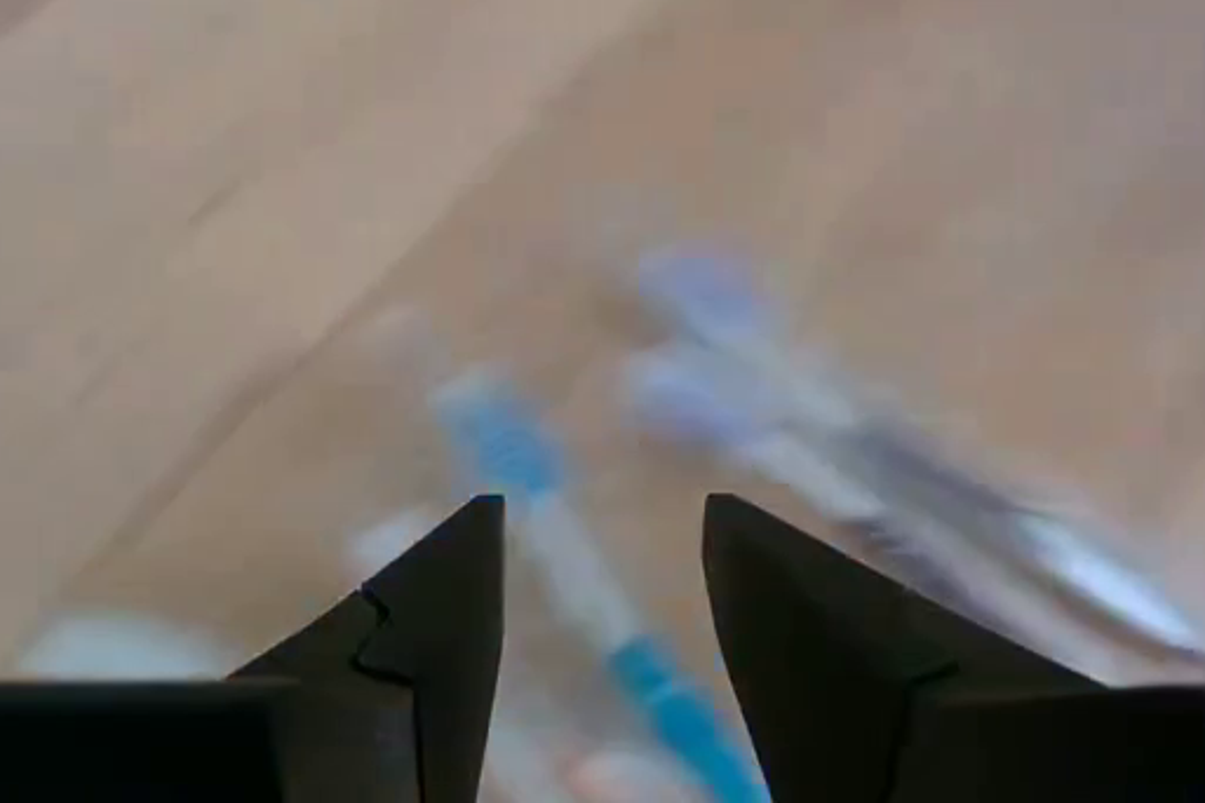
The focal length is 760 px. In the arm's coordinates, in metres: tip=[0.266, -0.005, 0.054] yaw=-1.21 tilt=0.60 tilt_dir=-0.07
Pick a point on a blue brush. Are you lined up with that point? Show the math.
Blue brush: at (562, 555)
Going straight down, the gripper lands at: (502, 525)
Gap right in the picture ≈ 0.015 m
Gap up in the picture ≈ -0.007 m
Picture right, in the arm's axes = (cos(yaw), sin(yaw)) = (cos(-1.21), sin(-1.21)) = (0.353, -0.936)
Picture up, in the arm's axes = (-sin(yaw), cos(yaw)) = (0.936, 0.353)
Move = gap right * picture right + gap up * picture up = 0.015 * (0.353, -0.936) + (-0.007) * (0.936, 0.353) = (-0.001, -0.017) m
Goal = tip + move = (0.266, -0.005) + (-0.001, -0.017) = (0.265, -0.022) m
Distance to move = sqrt((-0.001)^2 + (-0.017)^2) = 0.017 m
Lined up (within 0.02 m)? 0.017 < 0.02, so yes
